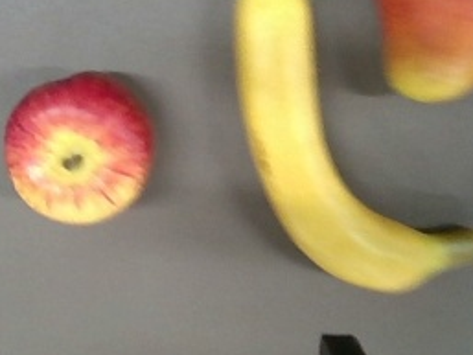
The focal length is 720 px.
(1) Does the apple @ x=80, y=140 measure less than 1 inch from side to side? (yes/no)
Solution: no
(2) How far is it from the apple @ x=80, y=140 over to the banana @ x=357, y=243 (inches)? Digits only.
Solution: 5.8
